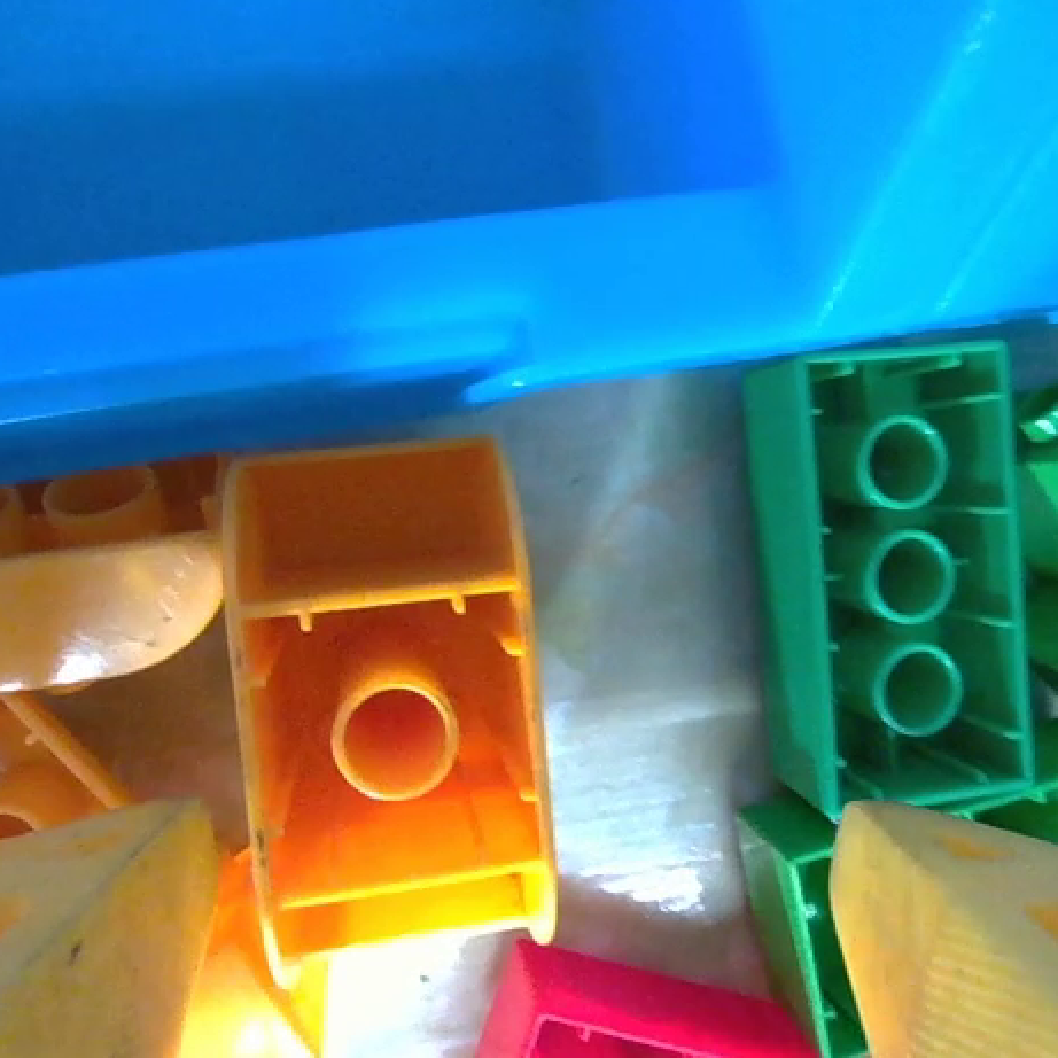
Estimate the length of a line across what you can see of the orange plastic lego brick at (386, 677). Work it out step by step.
Actual size ≈ 5.4 cm
Edges: (362, 451), (414, 934)
Size in the image = √((414 - 362)² + (934 - 451)²) = 486 px
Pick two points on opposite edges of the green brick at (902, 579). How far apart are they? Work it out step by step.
Actual size ≈ 3.5 cm
Edges: (765, 589), (1019, 571)
Size in the image = √((1019 - 765)² + (589 - 571)²) = 255 px
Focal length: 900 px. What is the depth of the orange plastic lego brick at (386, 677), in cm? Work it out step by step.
Distance from the camera = focal length × actual size / size in the image = 900 × 5.4 / 486 = 10.0 cm
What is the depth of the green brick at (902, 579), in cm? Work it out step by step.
Distance from the camera = focal length × actual size / size in the image = 900 × 3.5 / 255 = 12.4 cm
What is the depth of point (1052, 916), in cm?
6.8
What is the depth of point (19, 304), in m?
0.074
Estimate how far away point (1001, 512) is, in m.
0.125
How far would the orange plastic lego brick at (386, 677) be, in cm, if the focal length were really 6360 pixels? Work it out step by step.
Distance from the camera = focal length × actual size / size in the image = 6360 × 5.4 / 486 = 70.7 cm
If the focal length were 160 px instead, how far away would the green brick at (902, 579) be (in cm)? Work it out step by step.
Distance from the camera = focal length × actual size / size in the image = 160 × 3.5 / 255 = 2.2 cm
